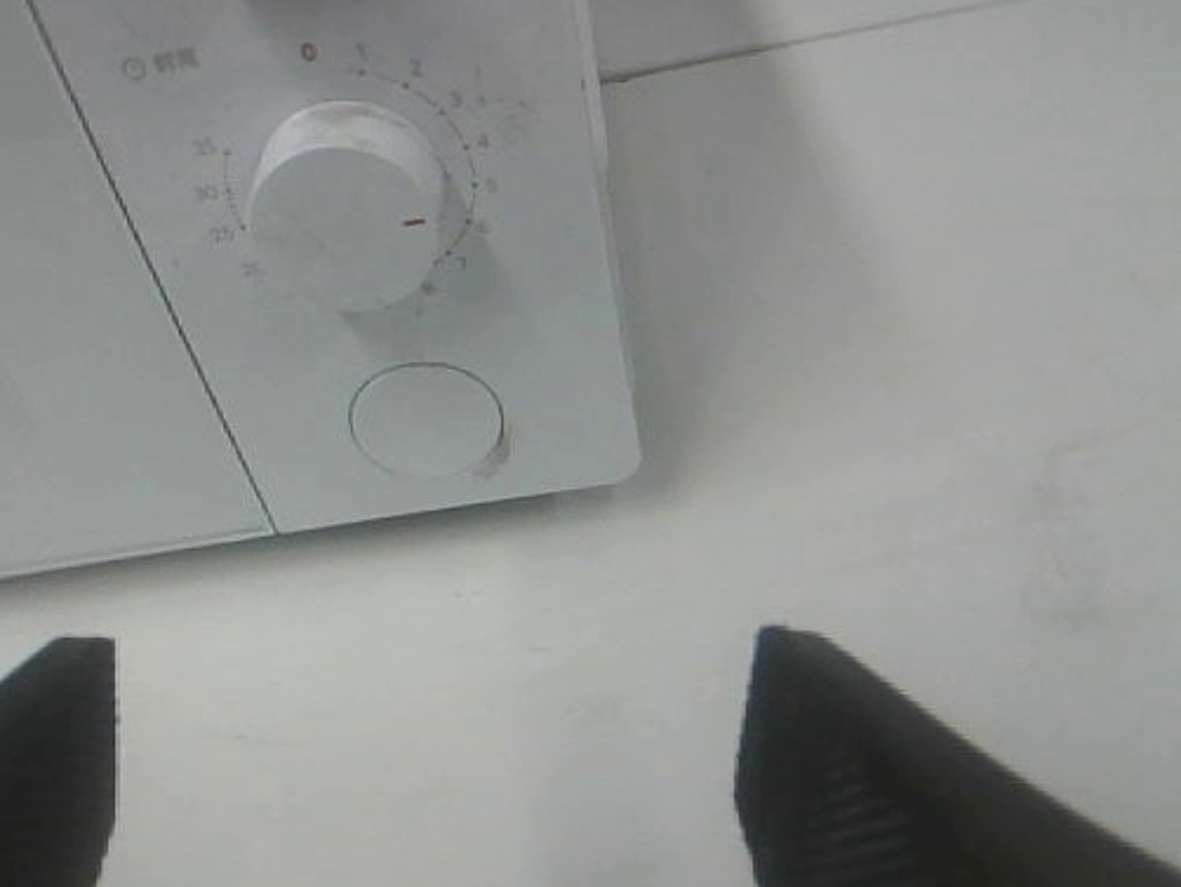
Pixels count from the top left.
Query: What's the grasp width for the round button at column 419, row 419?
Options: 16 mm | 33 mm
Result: 33 mm
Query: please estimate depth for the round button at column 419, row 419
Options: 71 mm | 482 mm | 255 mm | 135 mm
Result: 255 mm
